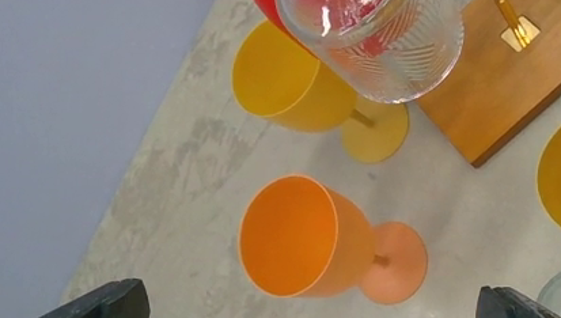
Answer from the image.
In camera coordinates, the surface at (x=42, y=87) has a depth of 673 millimeters.
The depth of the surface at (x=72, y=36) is 672 millimeters.
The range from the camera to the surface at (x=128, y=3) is 697 millimeters.
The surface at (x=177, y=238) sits 694 millimeters from the camera.
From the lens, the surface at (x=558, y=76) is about 458 millimeters away.
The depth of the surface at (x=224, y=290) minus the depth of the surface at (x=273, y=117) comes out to 199 millimeters.
